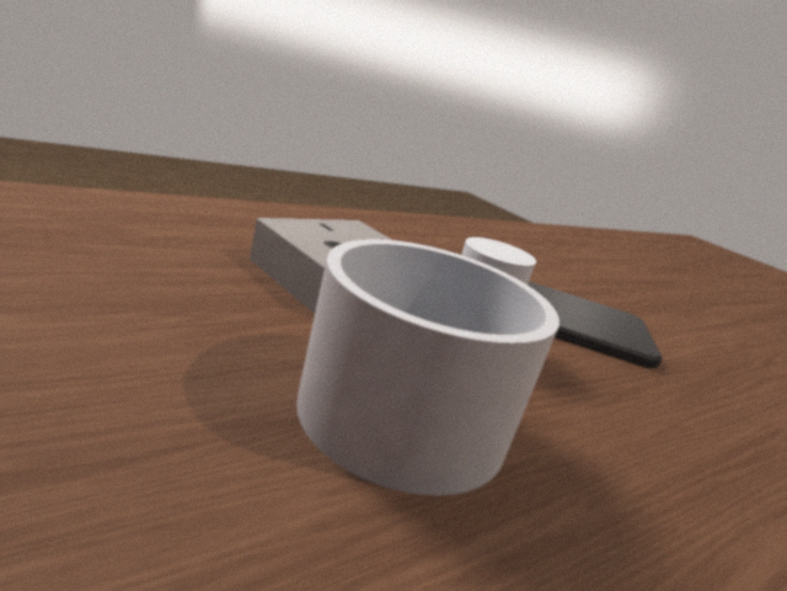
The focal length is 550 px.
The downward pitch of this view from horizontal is 21°.
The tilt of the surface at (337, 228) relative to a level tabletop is 1°.
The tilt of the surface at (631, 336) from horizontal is 0°.
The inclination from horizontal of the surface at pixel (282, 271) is 90°.
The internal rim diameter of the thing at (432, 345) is 7.5 centimeters.
